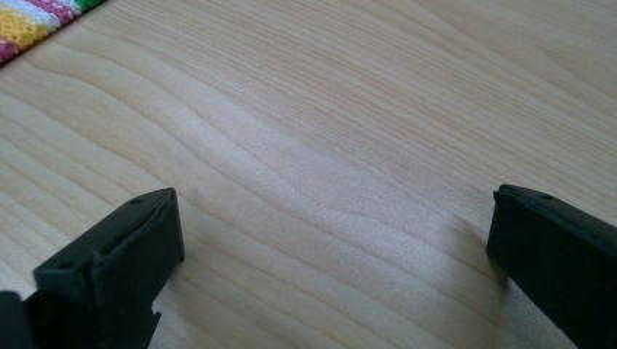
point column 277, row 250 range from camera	9.7 centimetres
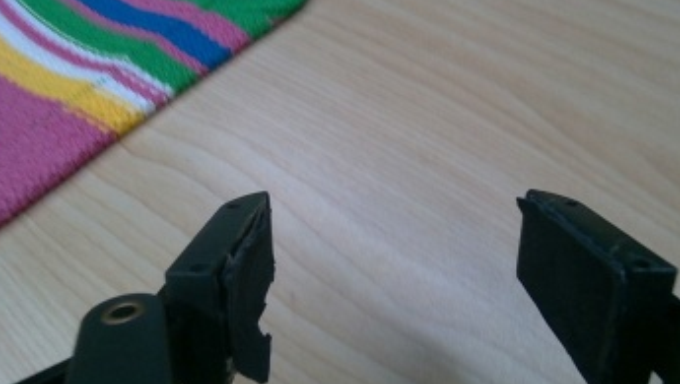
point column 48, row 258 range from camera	15.8 centimetres
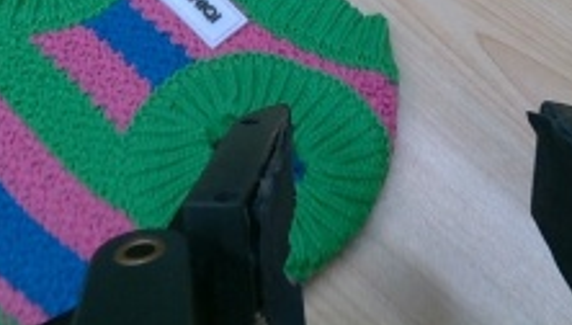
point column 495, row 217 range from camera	14.6 centimetres
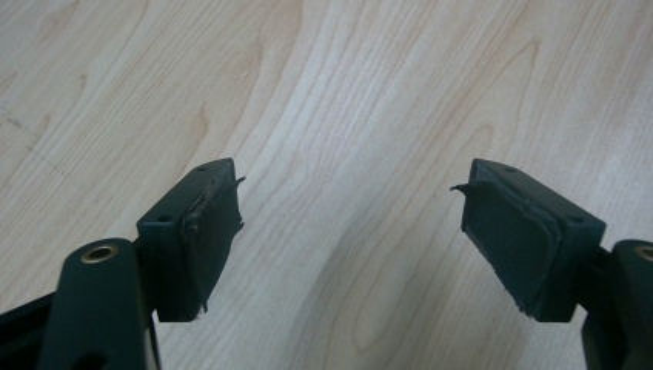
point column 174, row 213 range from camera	7.5 centimetres
